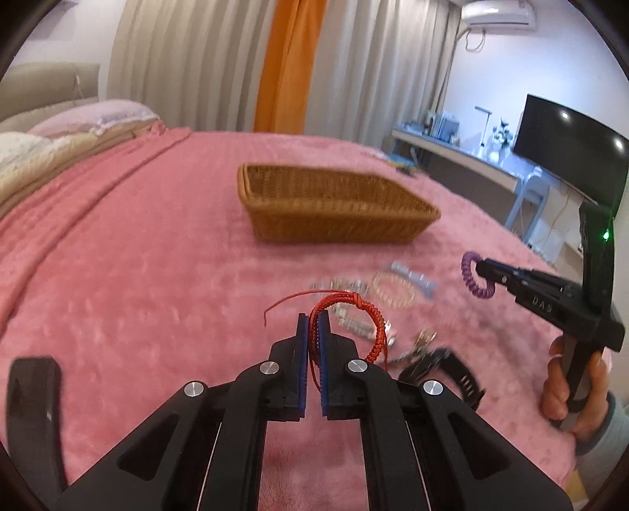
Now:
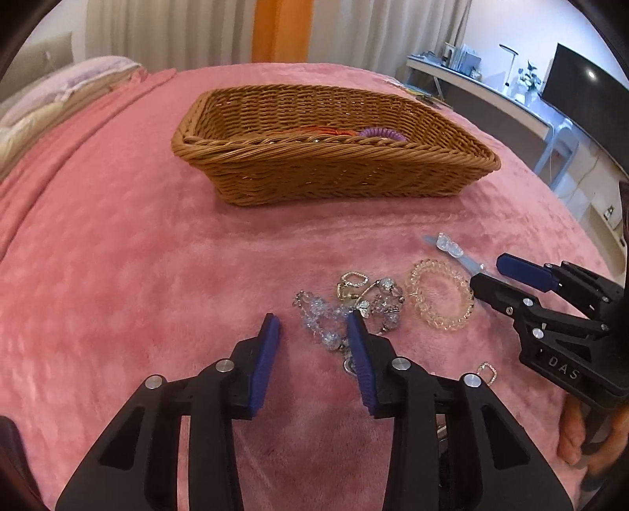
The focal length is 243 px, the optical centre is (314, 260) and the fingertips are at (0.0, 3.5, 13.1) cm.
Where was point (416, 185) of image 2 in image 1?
[380, 233]
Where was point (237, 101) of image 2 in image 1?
[262, 175]
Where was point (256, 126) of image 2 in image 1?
[274, 193]
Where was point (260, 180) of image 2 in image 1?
[286, 227]
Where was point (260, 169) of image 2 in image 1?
[288, 220]
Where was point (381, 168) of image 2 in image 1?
[358, 224]
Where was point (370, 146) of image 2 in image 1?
[349, 210]
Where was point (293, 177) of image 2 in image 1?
[305, 227]
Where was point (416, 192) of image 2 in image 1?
[381, 239]
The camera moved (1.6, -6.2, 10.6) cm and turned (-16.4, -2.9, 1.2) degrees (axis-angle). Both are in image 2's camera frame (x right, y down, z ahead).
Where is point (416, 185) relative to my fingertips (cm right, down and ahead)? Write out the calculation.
Match in image 1: (380, 233)
Lens distortion: too large to triangulate
Depth by eye: about 19.1 cm
Right of the camera: about 8.9 cm
Down from the camera: about -6.5 cm
Offset = (right, down, depth) - fingertips = (8.9, -6.5, 19.1) - (0.0, 3.5, 13.1) = (8.9, -10.0, 6.0) cm
Between the fingers? no
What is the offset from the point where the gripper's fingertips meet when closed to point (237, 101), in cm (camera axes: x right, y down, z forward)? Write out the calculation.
Match in image 1: (262, 175)
Lens distortion: too large to triangulate
Depth by eye: about 22.5 cm
Right of the camera: about -8.9 cm
Down from the camera: about -18.3 cm
Offset = (right, down, depth) - fingertips = (-8.9, -18.3, 22.5) - (0.0, 3.5, 13.1) = (-8.9, -21.8, 9.4) cm
Between the fingers? no
